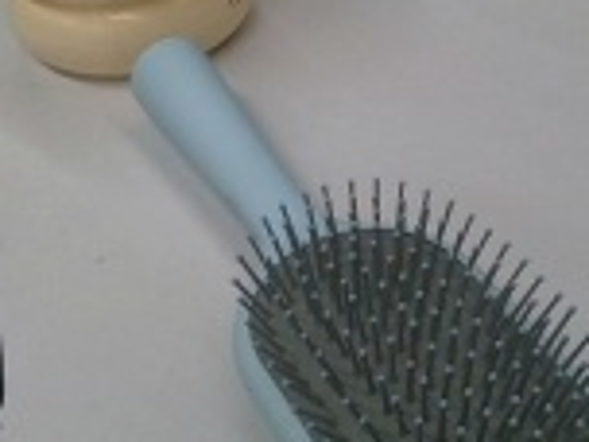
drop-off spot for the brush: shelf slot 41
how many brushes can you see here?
just one

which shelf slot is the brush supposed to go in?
slot 41

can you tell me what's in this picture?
a light blue hairbrush with dark bristles lies on a pale surface, with the rounded base of a cream-coloured object behind its handle.

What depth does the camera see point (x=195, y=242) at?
around 26.8 cm

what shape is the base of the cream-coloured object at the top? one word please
round

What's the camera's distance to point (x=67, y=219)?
around 28.2 cm

